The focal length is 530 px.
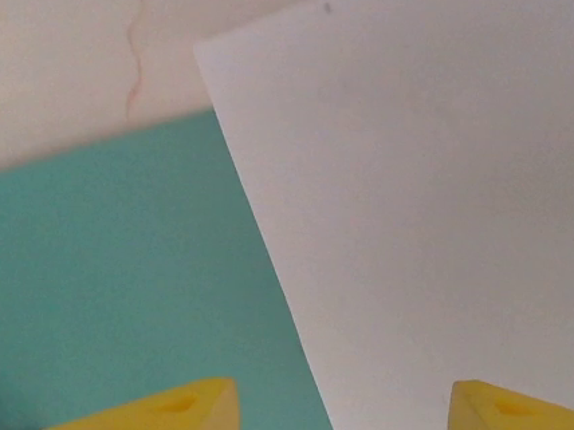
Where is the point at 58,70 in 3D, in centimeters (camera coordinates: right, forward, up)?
(-6.5, 15.7, 4.1)

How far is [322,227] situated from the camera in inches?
5.38

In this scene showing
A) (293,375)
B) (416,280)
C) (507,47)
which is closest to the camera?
(507,47)

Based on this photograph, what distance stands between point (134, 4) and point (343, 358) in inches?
4.32

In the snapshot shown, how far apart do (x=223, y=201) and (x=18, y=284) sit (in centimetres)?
9.5

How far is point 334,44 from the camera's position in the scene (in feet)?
0.394

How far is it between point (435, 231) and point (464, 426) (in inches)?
2.08

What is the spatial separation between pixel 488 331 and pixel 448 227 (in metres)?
0.029

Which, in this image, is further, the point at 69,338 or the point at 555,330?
the point at 69,338

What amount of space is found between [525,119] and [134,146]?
104 mm

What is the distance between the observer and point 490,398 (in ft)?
0.257

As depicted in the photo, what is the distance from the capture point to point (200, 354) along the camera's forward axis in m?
0.169

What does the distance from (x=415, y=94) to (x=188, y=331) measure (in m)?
0.101

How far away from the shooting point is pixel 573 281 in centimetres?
11.4

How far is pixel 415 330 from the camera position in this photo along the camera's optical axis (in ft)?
0.443

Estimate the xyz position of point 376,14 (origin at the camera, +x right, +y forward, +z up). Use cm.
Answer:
(2.0, 11.4, 4.4)

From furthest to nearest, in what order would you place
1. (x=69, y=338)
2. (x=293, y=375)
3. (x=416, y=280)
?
(x=69, y=338), (x=293, y=375), (x=416, y=280)

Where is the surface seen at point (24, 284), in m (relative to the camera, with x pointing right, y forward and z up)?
(-0.091, 0.193, -0.024)

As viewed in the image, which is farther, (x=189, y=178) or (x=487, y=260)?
(x=189, y=178)

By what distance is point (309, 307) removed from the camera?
0.480ft

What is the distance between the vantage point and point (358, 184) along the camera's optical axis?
0.421 ft

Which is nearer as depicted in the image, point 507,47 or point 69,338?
point 507,47

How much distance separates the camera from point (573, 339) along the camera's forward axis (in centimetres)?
11.8
